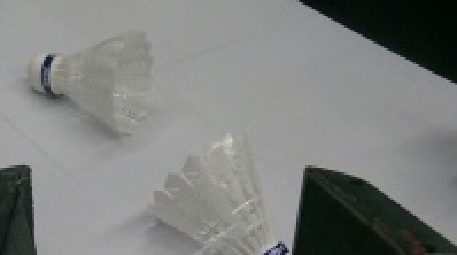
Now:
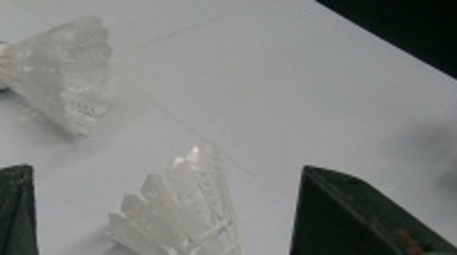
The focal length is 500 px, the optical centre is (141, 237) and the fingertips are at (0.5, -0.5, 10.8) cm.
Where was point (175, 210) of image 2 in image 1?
[211, 187]
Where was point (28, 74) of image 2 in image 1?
[81, 82]
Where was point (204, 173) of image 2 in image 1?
[236, 156]
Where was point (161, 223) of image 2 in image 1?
[199, 200]
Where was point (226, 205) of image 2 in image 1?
[255, 185]
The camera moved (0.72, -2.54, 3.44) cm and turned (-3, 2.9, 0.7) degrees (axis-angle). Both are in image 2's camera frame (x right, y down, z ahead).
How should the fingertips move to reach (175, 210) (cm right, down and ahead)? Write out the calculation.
In image 1: (211, 187)
Lens distortion: small
Corrected for the turn = (211, 187) rotated by (3, -2.9, -0.7) degrees = (185, 160)
Parallax in y = 160 - 210 = -50 px
Pixels from centre = 160 - 237 = -77 px
Depth = (focal length * move down - pixels from centre * move ahead) / parallax = (500 * (-2.54) - (-77) * 3.44) / (-50) = (-1270 - (-264.88)) / (-50) = -1005.12 / (-50) = 20.1 cm
Right of the camera = (x - centre x) * depth / focal length = (175 - 141) * 20.1 / 500 = 1.4 cm
Down from the camera = (y - centre y) * depth / focal length = (210 - 237) * 20.1 / 500 = -1.1 cm
Offset = (right, down, depth) - fingertips = (1.4, -1.1, 20.1) - (0.5, -0.5, 10.8) = (0.9, -0.6, 9.3) cm
Between the fingers? no
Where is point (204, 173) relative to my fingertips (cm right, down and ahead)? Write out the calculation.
In image 1: (236, 156)
Lens distortion: small
Corrected for the turn = (236, 156) rotated by (3, -2.9, -0.7) degrees = (210, 129)
Parallax in y = 129 - 173 = -44 px
Pixels from centre = 129 - 237 = -108 px
Depth = (focal length * move down - pixels from centre * move ahead) / parallax = (500 * (-2.54) - (-108) * 3.44) / (-44) = (-1270 - (-371.52)) / (-44) = -898.48 / (-44) = 20.4 cm
Right of the camera = (x - centre x) * depth / focal length = (204 - 141) * 20.4 / 500 = 2.6 cm
Down from the camera = (y - centre y) * depth / focal length = (173 - 237) * 20.4 / 500 = -2.6 cm
Offset = (right, down, depth) - fingertips = (2.6, -2.6, 20.4) - (0.5, -0.5, 10.8) = (2.1, -2.1, 9.6) cm
Between the fingers? no
